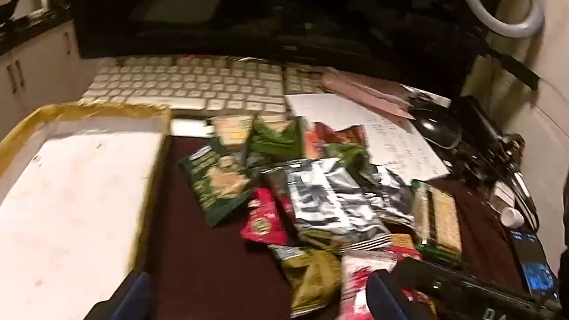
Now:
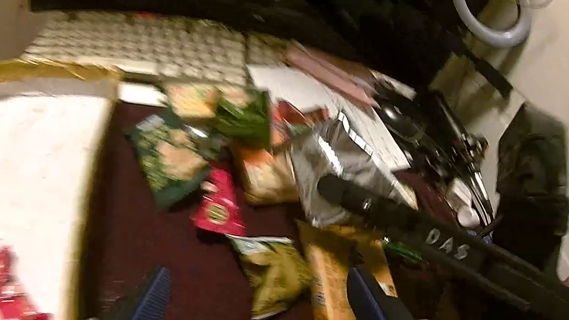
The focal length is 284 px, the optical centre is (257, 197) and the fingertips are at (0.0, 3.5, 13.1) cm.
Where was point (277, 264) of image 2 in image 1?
[312, 265]
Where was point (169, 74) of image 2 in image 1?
[214, 108]
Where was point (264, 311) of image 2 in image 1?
[301, 307]
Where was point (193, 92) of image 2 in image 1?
[237, 122]
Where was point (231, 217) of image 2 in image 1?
[274, 228]
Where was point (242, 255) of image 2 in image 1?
[282, 261]
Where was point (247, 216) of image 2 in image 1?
[287, 226]
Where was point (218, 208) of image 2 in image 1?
[262, 221]
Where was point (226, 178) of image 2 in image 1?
[268, 195]
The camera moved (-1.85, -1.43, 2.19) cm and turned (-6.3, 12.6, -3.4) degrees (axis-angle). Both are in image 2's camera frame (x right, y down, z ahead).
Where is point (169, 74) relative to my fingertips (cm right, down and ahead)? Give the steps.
Match in image 1: (214, 108)
Lens distortion: too large to triangulate
Depth ≈ 27.1 cm
Right of the camera ≈ -9.4 cm
Down from the camera ≈ -13.1 cm
Offset = (right, down, depth) - fingertips = (-9.4, -13.1, 27.1) - (0.0, 3.5, 13.1) = (-9.4, -16.6, 14.0) cm
Between the fingers? no
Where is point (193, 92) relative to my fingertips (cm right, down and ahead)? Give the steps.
Match in image 1: (237, 122)
Lens distortion: too large to triangulate
Depth ≈ 26.3 cm
Right of the camera ≈ -6.4 cm
Down from the camera ≈ -10.4 cm
Offset = (right, down, depth) - fingertips = (-6.4, -10.4, 26.3) - (0.0, 3.5, 13.1) = (-6.4, -13.9, 13.2) cm
Between the fingers? no
